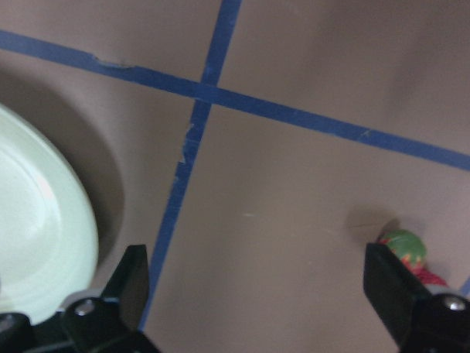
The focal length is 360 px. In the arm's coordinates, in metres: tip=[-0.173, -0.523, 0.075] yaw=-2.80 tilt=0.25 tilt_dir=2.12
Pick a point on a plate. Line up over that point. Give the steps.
Plate: pixel (35, 229)
Where the gripper would land: (242, 175)
Gap right in the picture ~ -0.135 m
Gap up in the picture ~ -0.031 m
Picture right, in the arm's axes = (cos(yaw), sin(yaw)) = (cos(-2.80), sin(-2.80)) = (-0.942, -0.335)
Picture up, in the arm's axes = (-sin(yaw), cos(yaw)) = (0.335, -0.942)
Move = gap right * picture right + gap up * picture up = -0.135 * (-0.942, -0.335) + (-0.031) * (0.335, -0.942) = (0.117, 0.074) m
New position = tip + move = (-0.173, -0.523) + (0.117, 0.074) = (-0.056, -0.449) m
Length of the move = sqrt(0.117**2 + 0.074**2) = 0.138 m
Lined up to begin with (within 0.02 m)? 0.138 >= 0.02, so no
